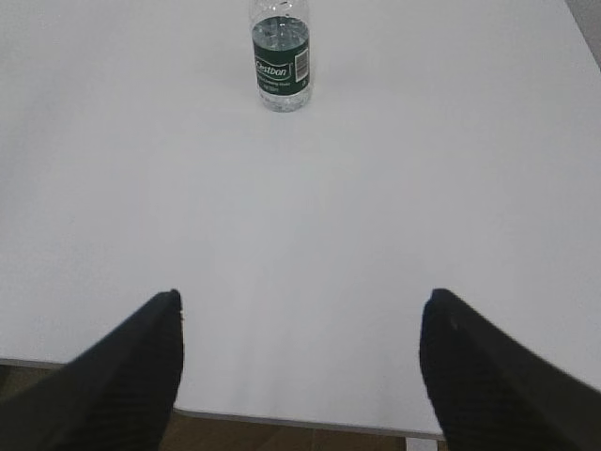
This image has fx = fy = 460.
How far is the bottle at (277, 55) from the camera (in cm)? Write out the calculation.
Real span ≈ 5.7 cm
Opposite edges: (254, 57), (310, 54)
Apparent span = √((310 - 254)² + (57 - 54)²) = 56 px
Distance = focal length · real span / apparent span = 460 · 5.7 / 56 = 46.8 cm
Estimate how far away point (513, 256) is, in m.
0.386
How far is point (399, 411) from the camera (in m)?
0.314
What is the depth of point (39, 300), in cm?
37.2
